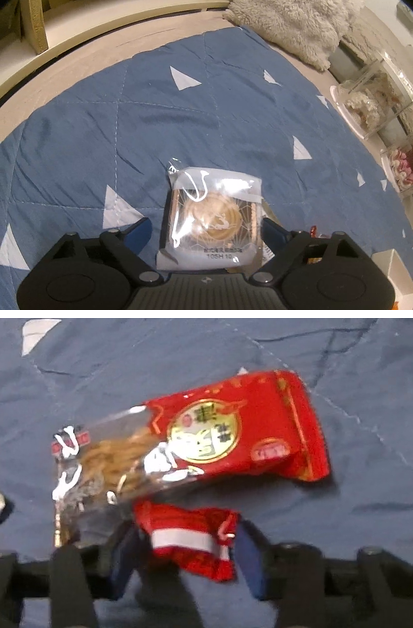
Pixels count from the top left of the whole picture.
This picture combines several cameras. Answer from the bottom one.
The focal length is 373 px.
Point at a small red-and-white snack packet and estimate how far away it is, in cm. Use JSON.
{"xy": [188, 545], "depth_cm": 12.6}
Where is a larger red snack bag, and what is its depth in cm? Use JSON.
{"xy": [188, 445], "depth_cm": 15.3}
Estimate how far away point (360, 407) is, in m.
0.159
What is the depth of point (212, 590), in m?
0.148
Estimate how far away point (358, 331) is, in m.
0.174
